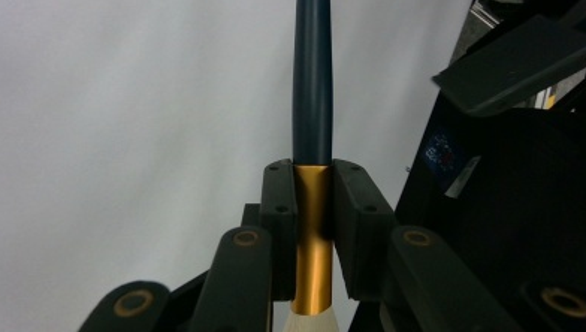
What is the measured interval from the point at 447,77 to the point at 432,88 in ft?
0.345

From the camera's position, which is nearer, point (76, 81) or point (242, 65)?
point (76, 81)

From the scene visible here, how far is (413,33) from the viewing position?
0.700ft

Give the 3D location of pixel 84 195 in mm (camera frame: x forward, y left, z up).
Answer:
(139, 91, -13)

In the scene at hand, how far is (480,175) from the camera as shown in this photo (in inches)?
11.31

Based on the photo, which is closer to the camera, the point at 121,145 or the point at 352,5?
the point at 121,145

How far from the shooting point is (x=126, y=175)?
145 mm

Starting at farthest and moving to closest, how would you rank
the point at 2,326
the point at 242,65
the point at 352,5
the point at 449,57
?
the point at 449,57 → the point at 352,5 → the point at 242,65 → the point at 2,326

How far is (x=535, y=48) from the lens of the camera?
10.2 cm

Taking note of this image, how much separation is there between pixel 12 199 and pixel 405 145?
0.656 feet

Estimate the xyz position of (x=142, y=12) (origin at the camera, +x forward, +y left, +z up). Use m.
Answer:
(0.156, 0.074, 0.075)

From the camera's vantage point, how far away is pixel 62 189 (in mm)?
136

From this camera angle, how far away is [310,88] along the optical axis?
88mm

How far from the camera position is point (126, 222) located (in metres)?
0.143

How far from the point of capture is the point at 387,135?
198 mm

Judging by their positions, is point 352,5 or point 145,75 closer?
point 145,75

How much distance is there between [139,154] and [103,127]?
1.9 cm

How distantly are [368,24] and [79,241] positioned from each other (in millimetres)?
195

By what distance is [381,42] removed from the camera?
0.669 ft

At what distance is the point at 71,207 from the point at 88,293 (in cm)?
3.8

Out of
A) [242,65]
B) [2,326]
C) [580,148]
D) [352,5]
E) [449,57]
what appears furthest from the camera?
[580,148]

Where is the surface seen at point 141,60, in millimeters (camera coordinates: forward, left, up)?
(153, 73, 51)

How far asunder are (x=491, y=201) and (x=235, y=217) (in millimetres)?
225
